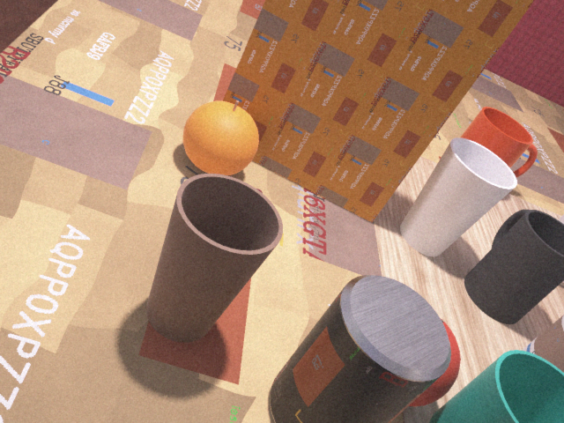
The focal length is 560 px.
The can @ x=363, y=357 is how far from the camera?

~300 mm

The cup @ x=456, y=196 is how far from the camera?

~538 mm

The mug @ x=518, y=266 is how far from the camera?

~526 mm

The point at x=419, y=75 is how far from the camera?

~495 mm

The point at x=382, y=315 is how far from the camera?

~320 mm

The point at x=397, y=197 is how far from the camera?

~655 mm

By how much does the camera's distance to the point at x=309, y=0 exceed its distance to the point at x=266, y=347?

~68 mm

Give an estimate of the distance between the cup @ x=456, y=196 and the can @ x=363, y=357.

~284 mm

